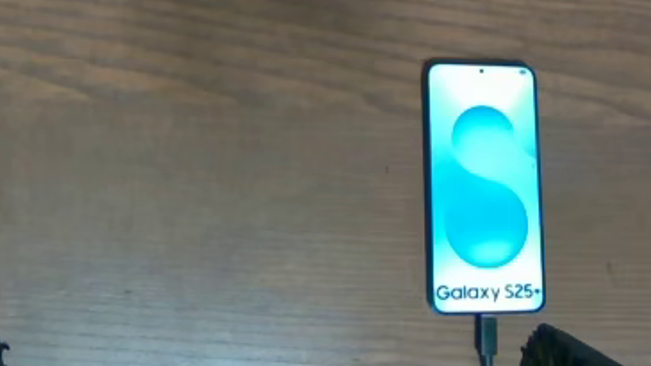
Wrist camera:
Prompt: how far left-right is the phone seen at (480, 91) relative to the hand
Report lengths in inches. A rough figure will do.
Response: 5 inches to the right or so.

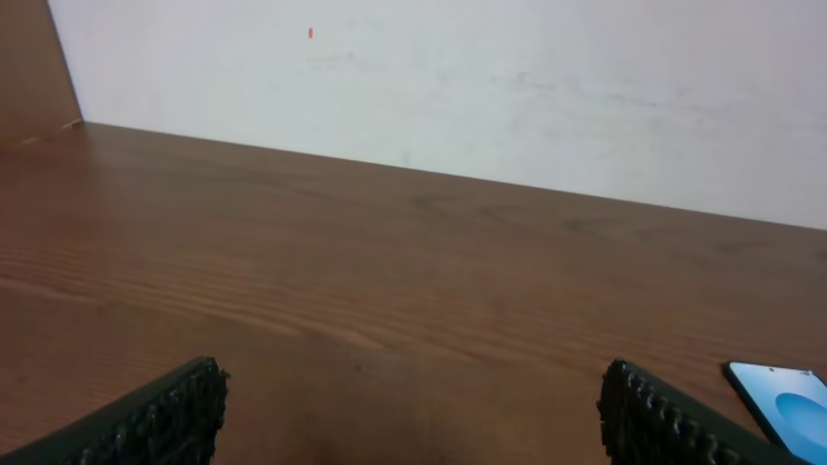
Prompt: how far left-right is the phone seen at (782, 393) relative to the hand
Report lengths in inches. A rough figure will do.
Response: 11 inches to the right or so.

